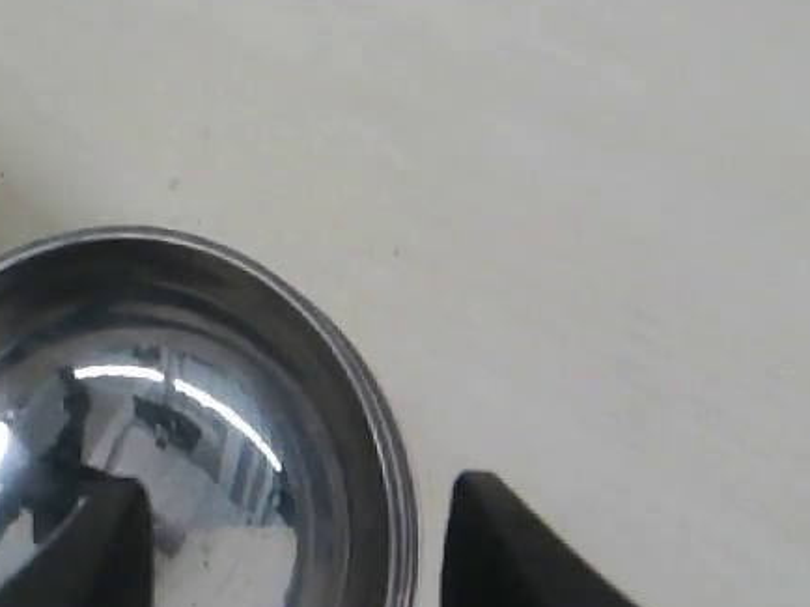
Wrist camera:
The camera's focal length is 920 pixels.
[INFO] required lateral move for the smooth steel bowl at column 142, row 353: Left
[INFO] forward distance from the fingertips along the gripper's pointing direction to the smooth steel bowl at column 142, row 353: 109 mm
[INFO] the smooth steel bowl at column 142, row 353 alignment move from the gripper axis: 37 mm to the left; 21 mm down
